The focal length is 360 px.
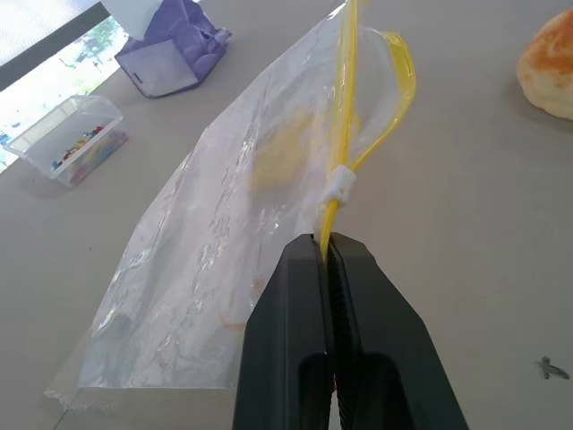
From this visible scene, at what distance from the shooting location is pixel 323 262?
3.22 inches

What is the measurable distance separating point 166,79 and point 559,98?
382mm

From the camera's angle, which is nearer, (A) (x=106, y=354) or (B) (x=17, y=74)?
(A) (x=106, y=354)

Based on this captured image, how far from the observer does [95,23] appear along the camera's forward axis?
70.0 centimetres

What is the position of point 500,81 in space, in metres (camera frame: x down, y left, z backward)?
(-0.090, -0.137, -0.223)

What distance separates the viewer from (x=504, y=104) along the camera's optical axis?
0.209m

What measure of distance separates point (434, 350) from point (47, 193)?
42.7 centimetres

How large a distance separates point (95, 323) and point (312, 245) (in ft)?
0.604

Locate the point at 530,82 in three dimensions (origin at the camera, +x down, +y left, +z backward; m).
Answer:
(-0.078, -0.138, -0.197)

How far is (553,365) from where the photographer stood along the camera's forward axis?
0.118 metres

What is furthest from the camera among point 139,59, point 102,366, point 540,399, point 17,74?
point 17,74

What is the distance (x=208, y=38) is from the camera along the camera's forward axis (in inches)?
16.43

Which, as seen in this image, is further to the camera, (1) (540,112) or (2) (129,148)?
(2) (129,148)

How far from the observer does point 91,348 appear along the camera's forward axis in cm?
20.2

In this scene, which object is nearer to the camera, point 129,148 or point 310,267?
point 310,267

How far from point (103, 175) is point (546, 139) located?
1.201ft

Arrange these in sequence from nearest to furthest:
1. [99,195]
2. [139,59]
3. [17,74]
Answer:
[99,195]
[139,59]
[17,74]

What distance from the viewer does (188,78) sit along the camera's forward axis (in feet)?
1.336

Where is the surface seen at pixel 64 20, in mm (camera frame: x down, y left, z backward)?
(-384, 420, -664)

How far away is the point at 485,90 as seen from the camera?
8.75 inches

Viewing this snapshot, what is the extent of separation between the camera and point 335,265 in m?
0.078

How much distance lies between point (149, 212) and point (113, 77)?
429 mm

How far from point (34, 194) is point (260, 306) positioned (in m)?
0.419
